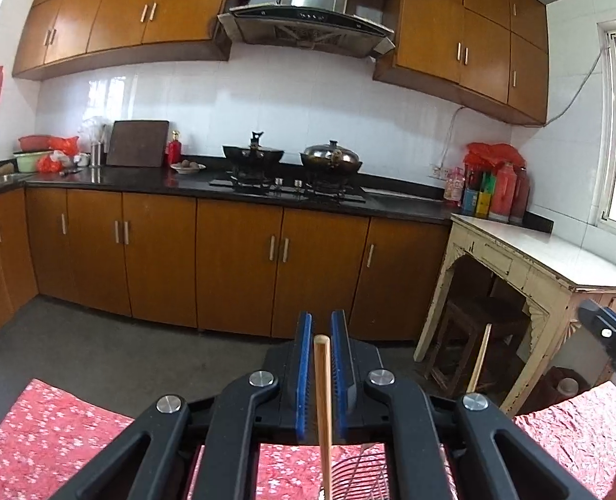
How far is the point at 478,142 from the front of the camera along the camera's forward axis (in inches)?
67.14

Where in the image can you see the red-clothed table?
(50, 444)

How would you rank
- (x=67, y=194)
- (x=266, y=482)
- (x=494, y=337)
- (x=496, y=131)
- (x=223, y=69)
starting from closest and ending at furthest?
(x=266, y=482)
(x=494, y=337)
(x=67, y=194)
(x=223, y=69)
(x=496, y=131)

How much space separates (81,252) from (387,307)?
5.292 ft

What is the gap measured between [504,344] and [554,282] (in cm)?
58.3

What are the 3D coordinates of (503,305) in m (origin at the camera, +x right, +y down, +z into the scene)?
(0.901, 0.266, 1.168)

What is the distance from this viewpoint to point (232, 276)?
133.6 cm

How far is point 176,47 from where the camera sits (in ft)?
3.969

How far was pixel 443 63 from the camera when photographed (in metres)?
1.229

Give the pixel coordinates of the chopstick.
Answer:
(323, 396)

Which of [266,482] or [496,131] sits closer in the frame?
[266,482]

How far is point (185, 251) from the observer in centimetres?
127.8

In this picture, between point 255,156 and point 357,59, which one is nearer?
point 255,156

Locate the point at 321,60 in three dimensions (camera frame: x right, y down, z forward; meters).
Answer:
(0.068, -1.126, 1.536)

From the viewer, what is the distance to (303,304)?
1413mm

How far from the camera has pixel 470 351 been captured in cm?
103.6

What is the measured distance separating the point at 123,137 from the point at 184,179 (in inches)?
26.75

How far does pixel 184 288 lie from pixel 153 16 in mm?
1427

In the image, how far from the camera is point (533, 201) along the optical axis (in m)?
1.540
